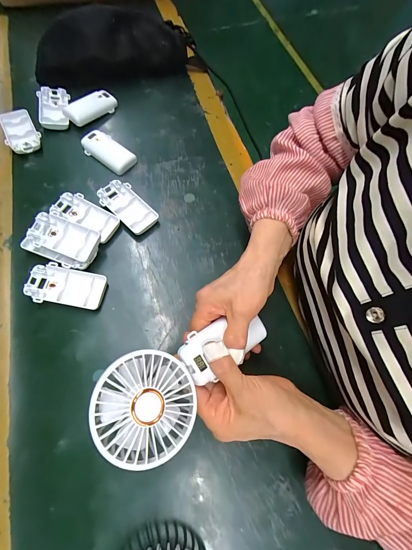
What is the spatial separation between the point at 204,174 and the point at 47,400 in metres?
0.376

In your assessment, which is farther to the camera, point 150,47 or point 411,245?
point 150,47

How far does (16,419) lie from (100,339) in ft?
0.370

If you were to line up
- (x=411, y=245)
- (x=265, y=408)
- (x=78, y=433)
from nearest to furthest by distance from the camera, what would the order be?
(x=411, y=245) < (x=265, y=408) < (x=78, y=433)

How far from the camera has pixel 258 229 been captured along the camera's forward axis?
0.281 m

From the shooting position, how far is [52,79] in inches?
17.49

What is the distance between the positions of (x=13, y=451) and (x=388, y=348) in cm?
35.8

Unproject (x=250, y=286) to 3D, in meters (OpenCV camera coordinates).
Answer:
(0.041, 0.010, 0.246)

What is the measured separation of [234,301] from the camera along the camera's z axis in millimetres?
244

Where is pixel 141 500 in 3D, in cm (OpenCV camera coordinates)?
(-6.5, 22.5, 25.8)

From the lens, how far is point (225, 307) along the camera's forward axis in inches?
9.76

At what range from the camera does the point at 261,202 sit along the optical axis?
28.2cm

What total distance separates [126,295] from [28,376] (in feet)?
0.458

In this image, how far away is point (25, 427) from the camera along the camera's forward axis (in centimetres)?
26.1

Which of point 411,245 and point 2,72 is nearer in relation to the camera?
point 411,245

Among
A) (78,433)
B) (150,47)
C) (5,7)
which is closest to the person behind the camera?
(78,433)

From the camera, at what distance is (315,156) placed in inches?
11.70

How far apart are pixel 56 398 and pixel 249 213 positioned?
29.9cm

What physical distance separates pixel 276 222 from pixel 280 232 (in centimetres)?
1.2

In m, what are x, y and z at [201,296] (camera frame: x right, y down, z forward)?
(-0.006, 0.021, 0.259)

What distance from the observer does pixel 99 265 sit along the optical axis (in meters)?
0.349

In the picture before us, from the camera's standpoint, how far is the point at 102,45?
0.458m

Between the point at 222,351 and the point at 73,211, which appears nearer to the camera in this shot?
the point at 222,351
